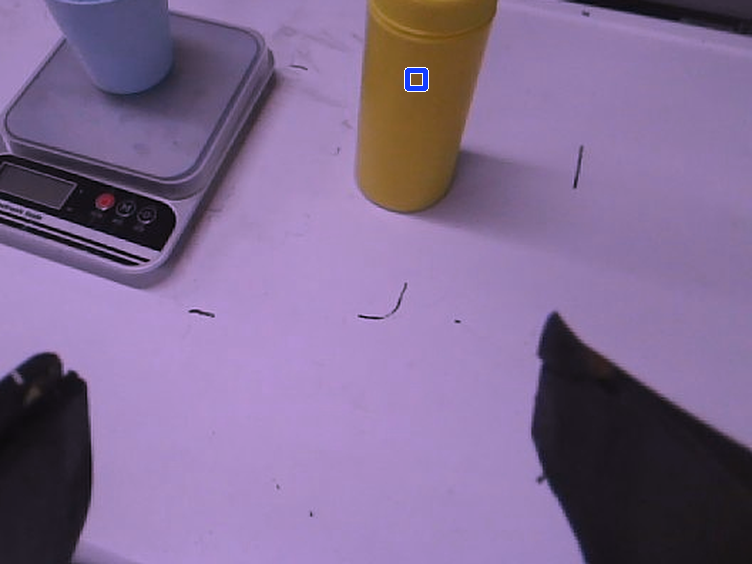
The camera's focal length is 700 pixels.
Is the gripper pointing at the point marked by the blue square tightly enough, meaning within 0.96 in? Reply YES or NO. NO.
